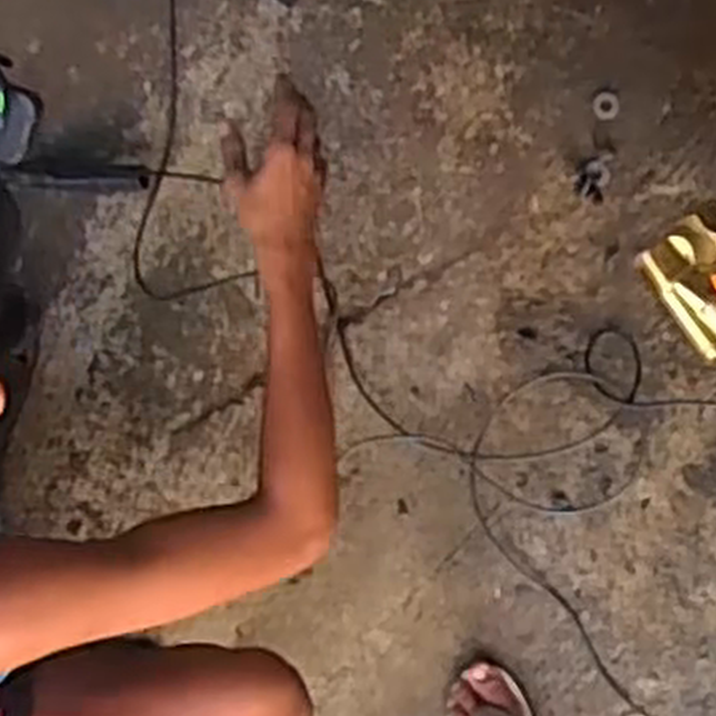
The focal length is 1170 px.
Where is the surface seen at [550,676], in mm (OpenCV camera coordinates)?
(208, 344, 1246)

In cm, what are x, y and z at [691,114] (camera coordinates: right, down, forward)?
(34.6, -25.3, 119.4)

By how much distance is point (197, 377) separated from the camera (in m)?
1.332

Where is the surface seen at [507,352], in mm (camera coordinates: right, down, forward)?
(160, -6, 1241)

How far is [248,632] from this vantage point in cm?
134.8

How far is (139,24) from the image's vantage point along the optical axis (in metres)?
1.290

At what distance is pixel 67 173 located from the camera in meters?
1.316

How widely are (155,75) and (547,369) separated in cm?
52.6

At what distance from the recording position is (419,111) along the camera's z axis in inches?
49.19

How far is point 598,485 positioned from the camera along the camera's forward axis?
122.1 cm

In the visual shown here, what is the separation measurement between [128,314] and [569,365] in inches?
19.57

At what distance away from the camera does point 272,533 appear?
3.255 feet

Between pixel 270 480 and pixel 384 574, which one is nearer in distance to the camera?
pixel 270 480

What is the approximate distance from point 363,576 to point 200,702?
29.9cm

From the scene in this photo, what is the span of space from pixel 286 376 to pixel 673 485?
1.471 ft

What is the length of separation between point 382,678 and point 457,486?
23.8cm

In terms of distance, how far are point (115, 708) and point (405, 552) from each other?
1.195 feet

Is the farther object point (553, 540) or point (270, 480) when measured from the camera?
point (553, 540)

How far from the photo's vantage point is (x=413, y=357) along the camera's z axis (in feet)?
4.146

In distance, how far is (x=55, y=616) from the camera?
0.929 metres
